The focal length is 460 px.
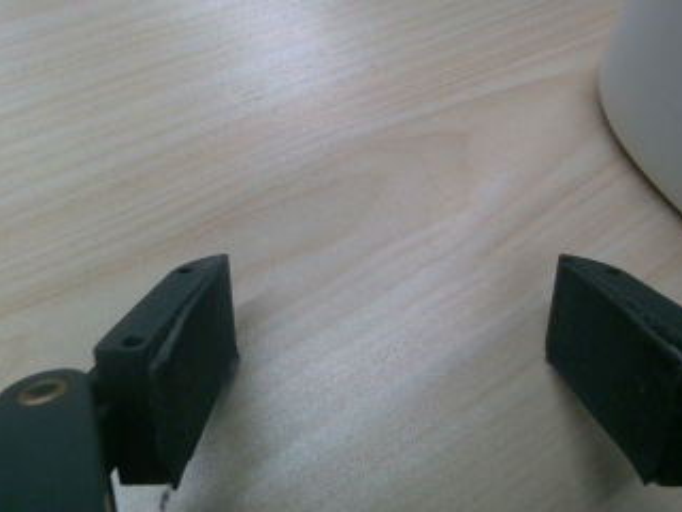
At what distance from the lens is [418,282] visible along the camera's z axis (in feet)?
0.390

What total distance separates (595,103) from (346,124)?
0.083 meters

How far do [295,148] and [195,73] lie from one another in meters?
0.050

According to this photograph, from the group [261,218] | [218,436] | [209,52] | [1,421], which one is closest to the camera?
[1,421]

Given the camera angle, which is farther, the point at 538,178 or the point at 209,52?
the point at 209,52

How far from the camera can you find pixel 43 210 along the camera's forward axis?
131 millimetres

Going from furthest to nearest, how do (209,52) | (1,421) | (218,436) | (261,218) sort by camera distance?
(209,52)
(261,218)
(218,436)
(1,421)

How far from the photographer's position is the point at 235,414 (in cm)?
10.3

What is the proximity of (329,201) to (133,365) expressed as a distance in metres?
0.079

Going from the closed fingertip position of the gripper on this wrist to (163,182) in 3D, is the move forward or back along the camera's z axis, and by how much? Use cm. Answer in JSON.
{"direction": "forward", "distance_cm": 2.2}

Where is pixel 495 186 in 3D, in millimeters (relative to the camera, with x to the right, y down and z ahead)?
(45, -20, 134)

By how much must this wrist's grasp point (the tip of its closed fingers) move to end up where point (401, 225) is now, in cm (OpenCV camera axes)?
(0.6, -1.6, 1.4)

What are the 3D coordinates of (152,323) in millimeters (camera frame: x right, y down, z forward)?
(-28, 10, 70)

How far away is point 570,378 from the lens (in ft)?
0.312

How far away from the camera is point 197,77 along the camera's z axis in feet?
0.517

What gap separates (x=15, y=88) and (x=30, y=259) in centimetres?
7.1

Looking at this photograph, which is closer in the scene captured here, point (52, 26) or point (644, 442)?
point (644, 442)

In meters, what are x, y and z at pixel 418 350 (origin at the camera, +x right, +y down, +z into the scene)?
(0.019, 0.023, 0.110)

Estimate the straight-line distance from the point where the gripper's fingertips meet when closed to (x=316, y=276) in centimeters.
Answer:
1.8

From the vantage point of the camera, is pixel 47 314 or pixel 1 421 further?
pixel 47 314

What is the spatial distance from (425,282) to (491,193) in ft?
0.118

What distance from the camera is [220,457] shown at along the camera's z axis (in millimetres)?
99

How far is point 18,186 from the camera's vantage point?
0.444 ft

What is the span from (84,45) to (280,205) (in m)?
0.103

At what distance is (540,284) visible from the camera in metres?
0.119

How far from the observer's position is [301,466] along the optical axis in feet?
0.322

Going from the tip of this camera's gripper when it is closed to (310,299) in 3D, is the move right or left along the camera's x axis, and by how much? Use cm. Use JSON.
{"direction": "left", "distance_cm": 1.8}
